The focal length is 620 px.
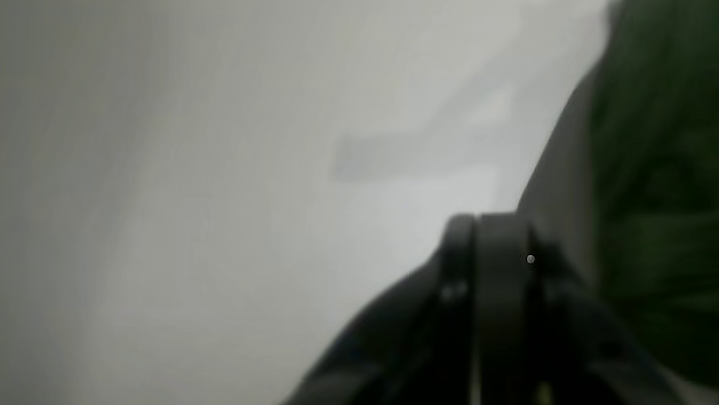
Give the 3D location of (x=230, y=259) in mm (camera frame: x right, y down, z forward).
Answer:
(-36, 17, 192)

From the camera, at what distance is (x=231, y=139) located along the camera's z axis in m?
0.209

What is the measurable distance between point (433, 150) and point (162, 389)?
10.7 cm

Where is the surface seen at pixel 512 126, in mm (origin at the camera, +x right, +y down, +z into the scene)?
(53, -26, 213)

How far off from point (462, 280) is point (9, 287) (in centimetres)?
14.2

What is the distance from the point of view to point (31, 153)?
0.207m

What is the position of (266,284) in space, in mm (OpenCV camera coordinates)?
(-26, 24, 189)

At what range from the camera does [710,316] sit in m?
0.172

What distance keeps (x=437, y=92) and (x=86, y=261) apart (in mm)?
118

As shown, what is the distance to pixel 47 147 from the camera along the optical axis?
208 mm

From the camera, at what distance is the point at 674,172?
19.5 centimetres

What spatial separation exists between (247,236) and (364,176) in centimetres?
4.0

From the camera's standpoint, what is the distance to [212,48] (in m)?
0.223

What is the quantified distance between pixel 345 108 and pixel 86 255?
8.8 centimetres

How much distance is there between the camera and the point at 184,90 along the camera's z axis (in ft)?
0.709

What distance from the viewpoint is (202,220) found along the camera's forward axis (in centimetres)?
19.7

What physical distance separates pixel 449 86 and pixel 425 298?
0.456ft

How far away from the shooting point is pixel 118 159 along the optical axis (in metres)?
0.206
